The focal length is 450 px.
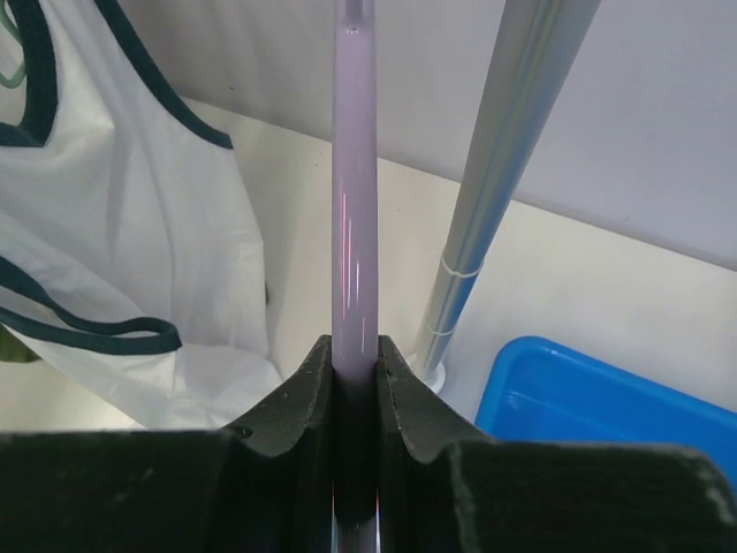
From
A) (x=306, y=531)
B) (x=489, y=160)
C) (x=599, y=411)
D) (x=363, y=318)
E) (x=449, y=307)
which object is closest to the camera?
(x=306, y=531)

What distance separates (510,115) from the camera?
0.403ft

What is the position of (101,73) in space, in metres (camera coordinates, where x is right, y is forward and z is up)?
(-0.173, 0.290, 0.135)

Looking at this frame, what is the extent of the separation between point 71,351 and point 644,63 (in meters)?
0.55

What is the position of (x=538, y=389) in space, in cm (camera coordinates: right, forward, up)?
(20.1, 53.2, -13.0)

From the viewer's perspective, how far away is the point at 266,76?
0.62 meters

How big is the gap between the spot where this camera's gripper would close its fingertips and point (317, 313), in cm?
44.7

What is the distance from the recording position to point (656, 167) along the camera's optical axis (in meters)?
0.52

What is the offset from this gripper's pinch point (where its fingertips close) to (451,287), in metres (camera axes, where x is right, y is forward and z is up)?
(0.048, 0.092, 0.016)

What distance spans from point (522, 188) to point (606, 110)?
0.17m

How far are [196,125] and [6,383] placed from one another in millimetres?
426

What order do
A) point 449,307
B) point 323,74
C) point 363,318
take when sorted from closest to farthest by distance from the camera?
point 363,318, point 449,307, point 323,74

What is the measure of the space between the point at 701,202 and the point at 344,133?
598mm

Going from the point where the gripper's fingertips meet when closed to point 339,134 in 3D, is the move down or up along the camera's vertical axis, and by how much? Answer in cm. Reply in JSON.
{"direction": "up", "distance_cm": 5.9}

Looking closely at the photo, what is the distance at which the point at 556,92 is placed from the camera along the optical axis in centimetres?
11.6

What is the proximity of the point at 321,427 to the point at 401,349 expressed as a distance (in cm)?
50.8

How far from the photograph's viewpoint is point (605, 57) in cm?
42.7

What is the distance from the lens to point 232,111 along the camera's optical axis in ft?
2.31

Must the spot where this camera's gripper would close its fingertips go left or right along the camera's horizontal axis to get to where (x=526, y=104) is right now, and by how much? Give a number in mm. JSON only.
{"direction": "right", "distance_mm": 45}

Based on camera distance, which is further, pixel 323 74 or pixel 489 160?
pixel 323 74

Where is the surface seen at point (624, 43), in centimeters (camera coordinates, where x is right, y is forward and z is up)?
(23.5, 40.9, 21.8)

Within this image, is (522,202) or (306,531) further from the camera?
(522,202)

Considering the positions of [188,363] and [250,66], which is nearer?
[188,363]

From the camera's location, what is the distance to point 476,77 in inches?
19.64

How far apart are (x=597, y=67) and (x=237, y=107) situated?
505 millimetres

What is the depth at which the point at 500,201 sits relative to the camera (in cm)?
16.3

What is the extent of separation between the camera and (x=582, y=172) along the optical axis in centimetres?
57.3
